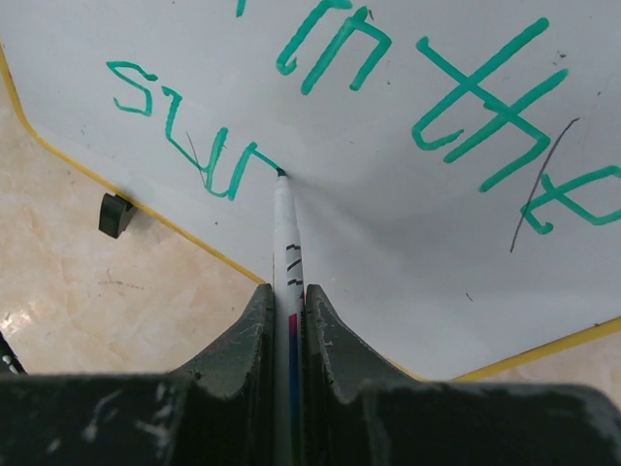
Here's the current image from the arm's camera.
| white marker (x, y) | (286, 233) |
